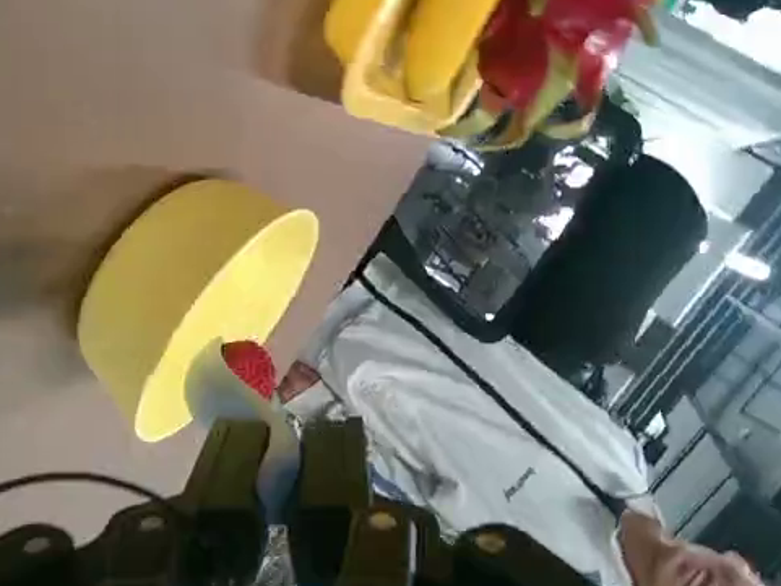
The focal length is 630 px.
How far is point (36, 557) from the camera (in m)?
0.093
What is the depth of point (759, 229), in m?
5.620
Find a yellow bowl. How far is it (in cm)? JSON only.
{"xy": [210, 268], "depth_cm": 21.9}
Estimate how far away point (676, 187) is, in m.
1.103
